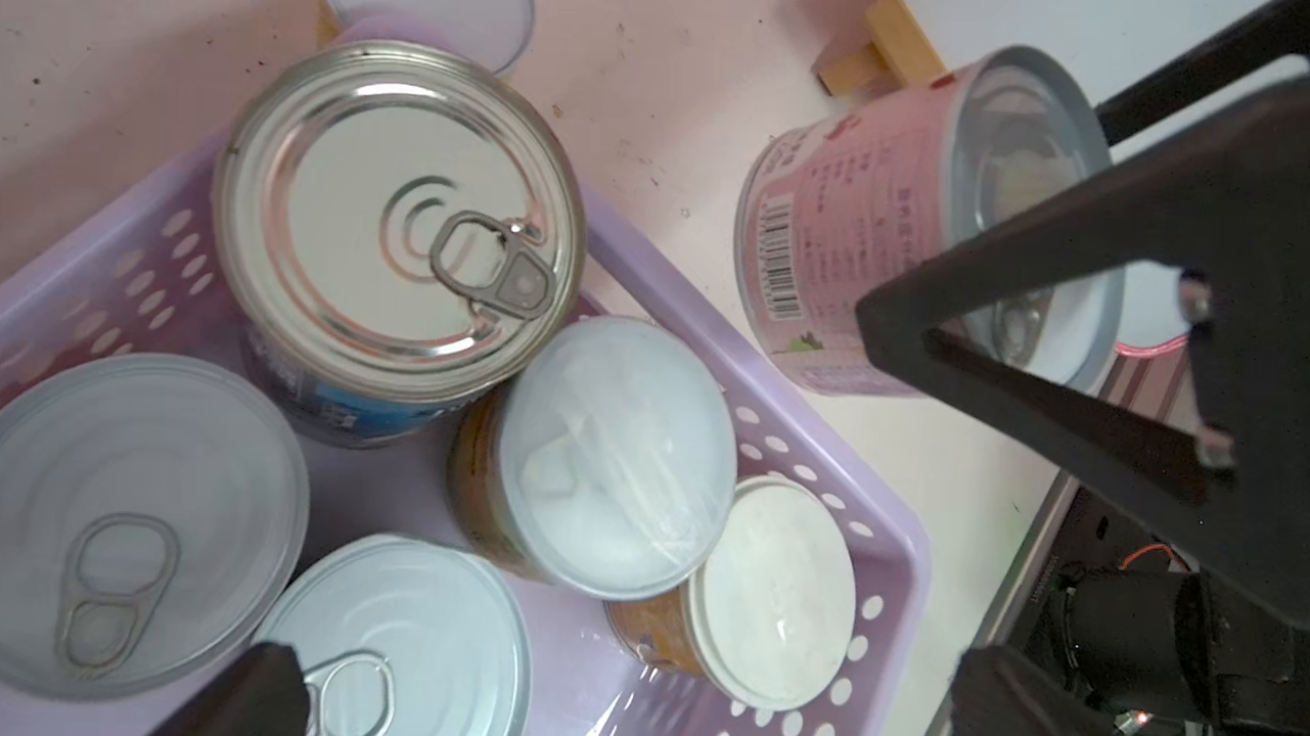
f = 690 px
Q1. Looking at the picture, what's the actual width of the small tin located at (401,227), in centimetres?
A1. 8.5 centimeters.

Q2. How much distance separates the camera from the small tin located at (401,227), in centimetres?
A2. 16.4 centimeters.

